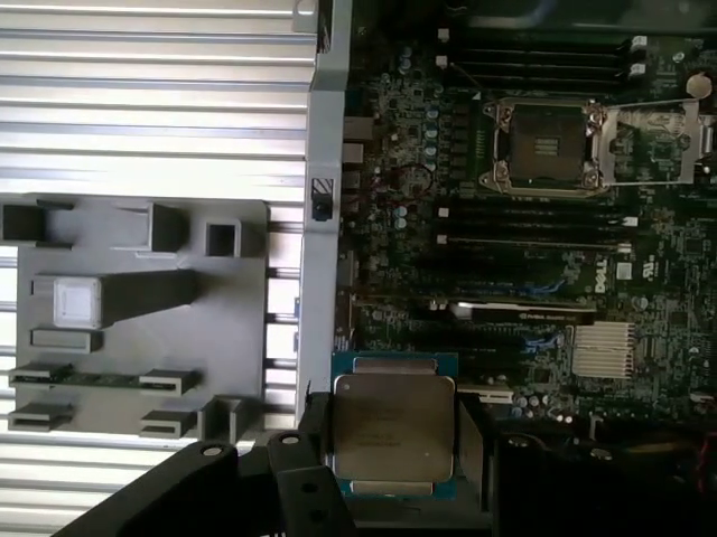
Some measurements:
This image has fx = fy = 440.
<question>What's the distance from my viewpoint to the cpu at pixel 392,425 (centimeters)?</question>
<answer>Approximately 15.6 cm.</answer>
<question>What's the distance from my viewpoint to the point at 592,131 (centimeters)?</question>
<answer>Approximately 34.4 cm.</answer>
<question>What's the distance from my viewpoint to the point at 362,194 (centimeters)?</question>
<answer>Approximately 34.9 cm.</answer>
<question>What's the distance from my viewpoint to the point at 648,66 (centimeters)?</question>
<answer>Approximately 34.5 cm.</answer>
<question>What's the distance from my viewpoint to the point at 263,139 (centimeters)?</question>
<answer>Approximately 37.7 cm.</answer>
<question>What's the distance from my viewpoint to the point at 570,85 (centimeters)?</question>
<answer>Approximately 34.6 cm.</answer>
